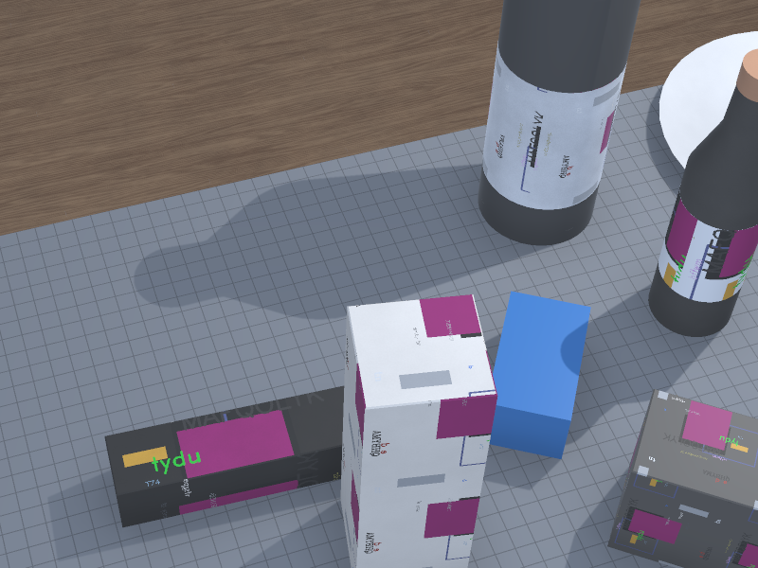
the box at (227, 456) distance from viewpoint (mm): 913
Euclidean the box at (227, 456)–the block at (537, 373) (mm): 208
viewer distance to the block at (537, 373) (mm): 955
